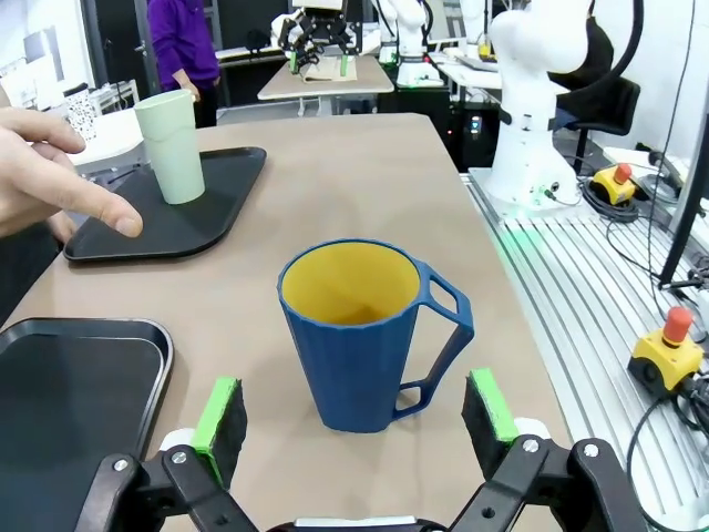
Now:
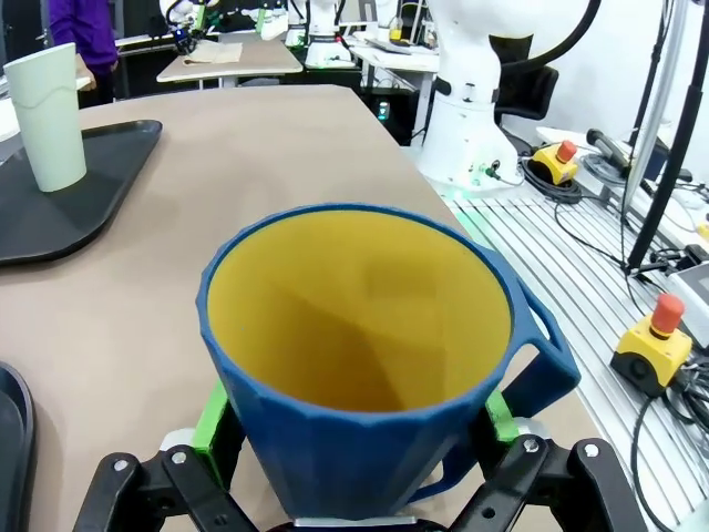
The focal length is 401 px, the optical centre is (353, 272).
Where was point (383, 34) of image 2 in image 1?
[472, 51]
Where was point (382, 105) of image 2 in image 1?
[475, 120]
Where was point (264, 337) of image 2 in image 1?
[318, 298]
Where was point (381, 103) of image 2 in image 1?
[473, 118]
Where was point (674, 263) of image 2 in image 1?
[708, 280]
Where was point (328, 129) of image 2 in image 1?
[402, 158]
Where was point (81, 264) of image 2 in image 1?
[207, 260]
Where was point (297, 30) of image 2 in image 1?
[389, 47]
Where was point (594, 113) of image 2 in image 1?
[677, 129]
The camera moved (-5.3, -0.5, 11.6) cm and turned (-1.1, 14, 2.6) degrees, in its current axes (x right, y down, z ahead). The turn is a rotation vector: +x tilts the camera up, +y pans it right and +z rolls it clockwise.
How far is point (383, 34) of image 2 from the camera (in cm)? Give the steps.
Match in image 1: (472, 51)
Lens distortion: too large to triangulate
Depth by eye: about 227.1 cm
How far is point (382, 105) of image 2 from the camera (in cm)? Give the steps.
Match in image 1: (475, 120)
Lens distortion: too large to triangulate
Depth by eye: about 245.6 cm
